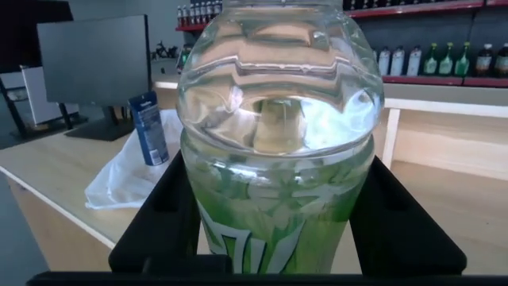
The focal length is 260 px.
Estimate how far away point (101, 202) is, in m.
0.498
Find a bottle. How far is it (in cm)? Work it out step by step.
Location: (415, 56)
Edges: (412, 75), (417, 45)
Size in the image = sqrt((417 - 412)**2 + (75 - 45)**2) = 30 px
Physical size ~ 18.2 cm
Depth = focal length * physical size / size in the image = 260 * 18.2 / 30 = 157.7 cm
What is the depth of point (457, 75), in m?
1.511
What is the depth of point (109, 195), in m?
0.516
